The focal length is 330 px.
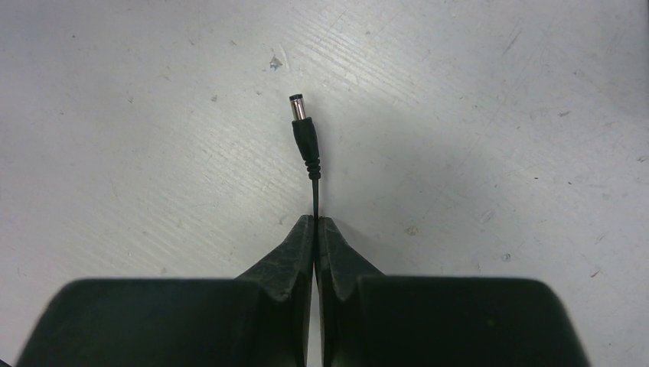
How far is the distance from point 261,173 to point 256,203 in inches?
0.58

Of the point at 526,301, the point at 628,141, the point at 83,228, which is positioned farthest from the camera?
the point at 83,228

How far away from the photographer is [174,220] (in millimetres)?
159

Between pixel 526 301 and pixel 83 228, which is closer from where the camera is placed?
pixel 526 301

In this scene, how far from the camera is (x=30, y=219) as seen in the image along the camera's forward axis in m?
0.168

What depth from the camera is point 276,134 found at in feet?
0.480

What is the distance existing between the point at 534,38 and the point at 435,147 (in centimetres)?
5.6

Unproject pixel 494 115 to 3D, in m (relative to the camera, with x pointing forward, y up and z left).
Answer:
(0.135, 0.028, -0.071)

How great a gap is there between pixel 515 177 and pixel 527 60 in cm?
4.7

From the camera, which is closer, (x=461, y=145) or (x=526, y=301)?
(x=526, y=301)

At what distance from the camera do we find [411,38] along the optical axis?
13.3 centimetres

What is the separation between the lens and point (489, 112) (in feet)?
0.444

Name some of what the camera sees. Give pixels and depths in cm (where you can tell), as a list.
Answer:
- plug (301, 115): 13.4 cm
- thin black cord (314, 195)

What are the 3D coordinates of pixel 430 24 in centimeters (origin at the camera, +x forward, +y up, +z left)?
(13.1, 6.3, -4.3)

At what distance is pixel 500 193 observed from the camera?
14.1 cm

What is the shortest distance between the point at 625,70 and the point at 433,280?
151 millimetres

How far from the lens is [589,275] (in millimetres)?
144

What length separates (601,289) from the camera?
144mm
